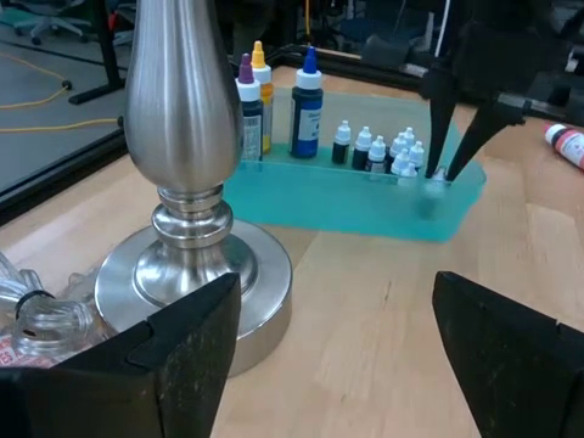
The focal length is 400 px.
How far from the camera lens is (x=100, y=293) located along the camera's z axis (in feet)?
0.802

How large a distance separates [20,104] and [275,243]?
9.641ft

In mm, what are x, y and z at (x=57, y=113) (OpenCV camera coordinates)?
(-1461, -657, 2499)

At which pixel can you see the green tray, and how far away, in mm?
[326,200], 338 mm

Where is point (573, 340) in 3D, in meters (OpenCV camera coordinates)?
(0.050, 0.022, 0.068)

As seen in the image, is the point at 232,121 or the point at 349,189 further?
the point at 349,189

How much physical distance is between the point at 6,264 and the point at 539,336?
29.4 centimetres

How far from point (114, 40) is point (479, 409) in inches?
151.00

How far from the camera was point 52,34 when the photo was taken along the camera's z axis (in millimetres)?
3815

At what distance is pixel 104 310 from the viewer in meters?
0.235

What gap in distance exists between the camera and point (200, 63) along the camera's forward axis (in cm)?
17.6

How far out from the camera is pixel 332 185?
12.89 inches

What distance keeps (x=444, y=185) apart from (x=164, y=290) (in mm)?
225

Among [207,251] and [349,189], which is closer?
[207,251]

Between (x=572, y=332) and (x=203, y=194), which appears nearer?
(x=572, y=332)

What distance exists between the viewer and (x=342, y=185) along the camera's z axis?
0.326m

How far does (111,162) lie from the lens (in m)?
0.432

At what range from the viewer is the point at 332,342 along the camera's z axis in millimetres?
264
